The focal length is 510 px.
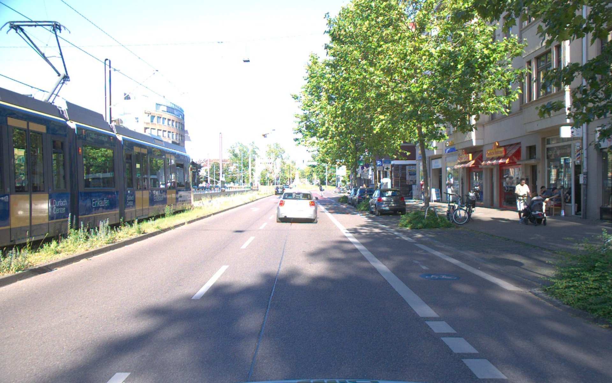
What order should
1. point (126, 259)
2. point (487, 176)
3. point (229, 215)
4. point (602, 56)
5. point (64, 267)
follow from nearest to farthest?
point (602, 56), point (64, 267), point (126, 259), point (229, 215), point (487, 176)

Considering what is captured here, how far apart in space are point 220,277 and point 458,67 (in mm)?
12173

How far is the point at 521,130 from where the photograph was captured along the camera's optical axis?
2638 cm

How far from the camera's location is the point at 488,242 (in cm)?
1538

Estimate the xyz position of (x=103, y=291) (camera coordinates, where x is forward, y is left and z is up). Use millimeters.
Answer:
(7786, 3147, -1482)

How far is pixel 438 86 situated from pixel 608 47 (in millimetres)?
12793

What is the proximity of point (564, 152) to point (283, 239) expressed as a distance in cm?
1393

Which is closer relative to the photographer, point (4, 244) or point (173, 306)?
point (173, 306)

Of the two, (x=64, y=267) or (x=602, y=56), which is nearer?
(x=602, y=56)

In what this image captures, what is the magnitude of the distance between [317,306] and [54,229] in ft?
25.5

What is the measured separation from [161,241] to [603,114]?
1155cm

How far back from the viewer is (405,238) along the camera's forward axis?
17.2 meters

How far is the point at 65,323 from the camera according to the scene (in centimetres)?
592

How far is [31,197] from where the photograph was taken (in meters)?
10.9

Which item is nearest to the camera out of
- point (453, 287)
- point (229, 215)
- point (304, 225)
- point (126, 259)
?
point (453, 287)

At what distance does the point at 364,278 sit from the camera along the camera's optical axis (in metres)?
9.19

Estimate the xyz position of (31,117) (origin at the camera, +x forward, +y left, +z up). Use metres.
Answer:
(11.08, 6.01, 1.44)

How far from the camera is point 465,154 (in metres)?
33.6

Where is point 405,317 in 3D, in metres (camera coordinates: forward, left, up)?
(6.49, -1.19, -1.55)

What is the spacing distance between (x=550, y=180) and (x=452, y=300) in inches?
752

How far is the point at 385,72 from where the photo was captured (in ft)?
73.6

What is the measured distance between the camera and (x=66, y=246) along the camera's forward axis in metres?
11.7

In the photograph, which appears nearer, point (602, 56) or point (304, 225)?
point (602, 56)
